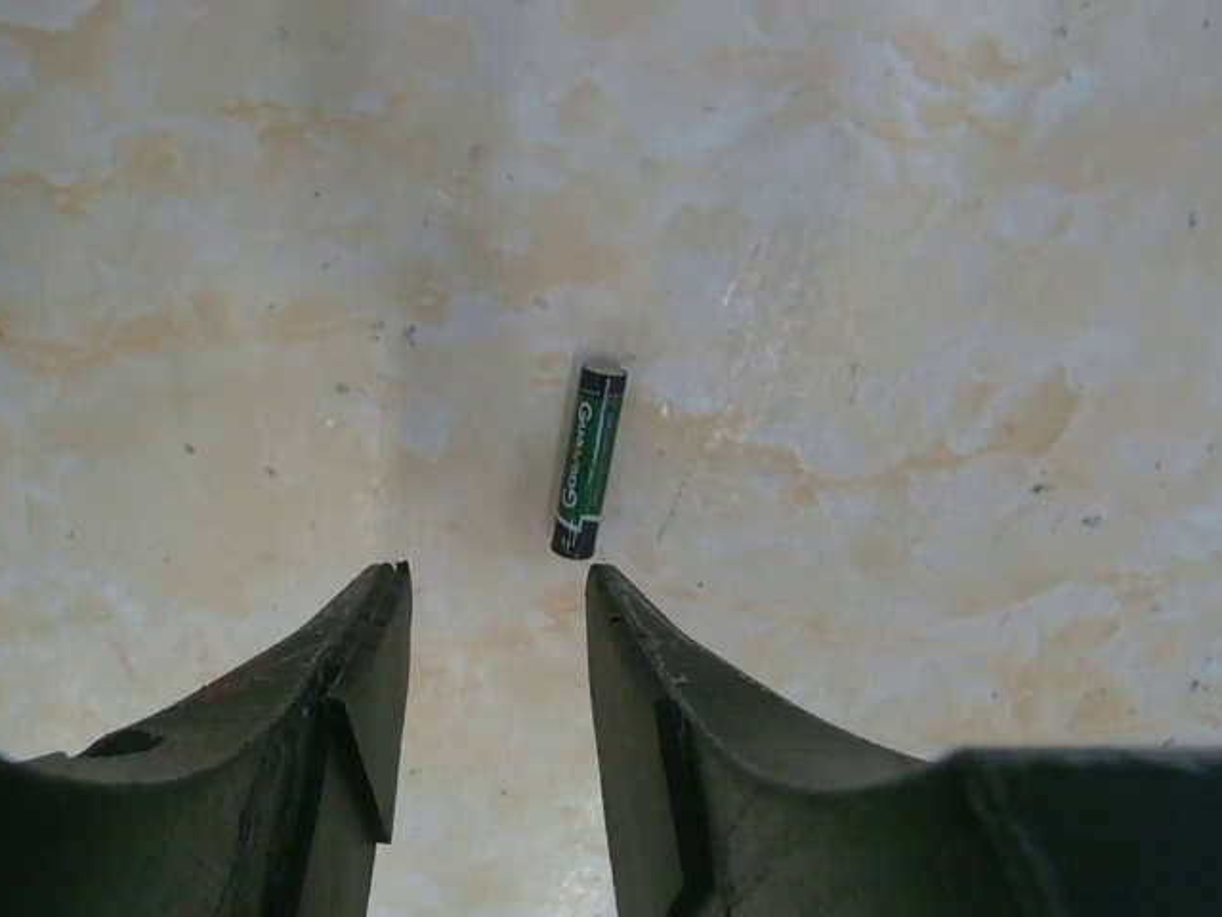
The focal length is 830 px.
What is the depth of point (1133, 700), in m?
0.205
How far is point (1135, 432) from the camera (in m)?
0.181
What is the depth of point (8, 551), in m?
0.194
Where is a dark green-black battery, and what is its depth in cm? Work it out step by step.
Position in the image: (600, 392)
Edge pixels: (568, 556), (606, 361)
Size in the image = sqrt((606 - 568)^2 + (556 - 361)^2) = 199 px
True size: about 4.4 cm
Depth = focal length * true size / size in the image = 830 * 4.4 / 199 = 18.4 cm
